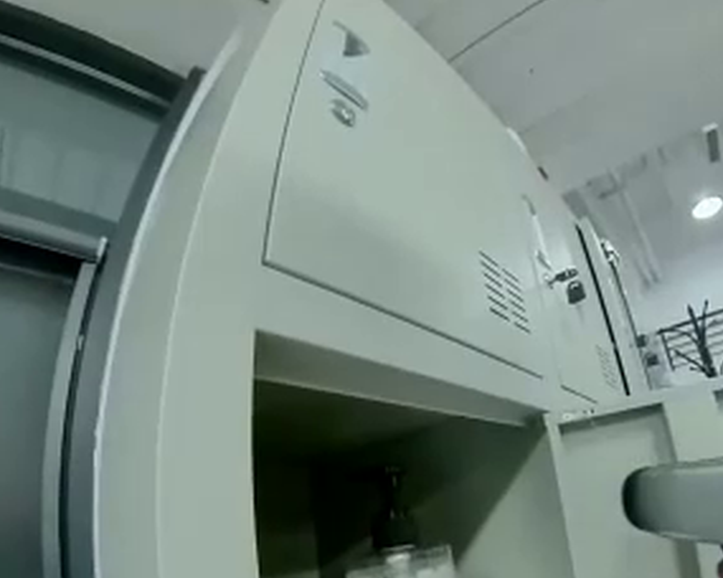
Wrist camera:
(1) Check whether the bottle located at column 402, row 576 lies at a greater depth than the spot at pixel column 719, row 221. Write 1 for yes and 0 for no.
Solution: 0
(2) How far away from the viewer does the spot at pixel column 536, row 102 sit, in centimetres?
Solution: 158.0 cm
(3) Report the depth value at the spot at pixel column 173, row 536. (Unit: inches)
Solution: 3.7 in
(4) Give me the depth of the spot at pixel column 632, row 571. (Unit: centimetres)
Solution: 18.4 cm
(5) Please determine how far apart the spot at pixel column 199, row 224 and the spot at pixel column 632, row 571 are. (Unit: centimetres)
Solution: 35.1 cm
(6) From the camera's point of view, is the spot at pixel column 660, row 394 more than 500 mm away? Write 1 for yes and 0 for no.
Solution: 0
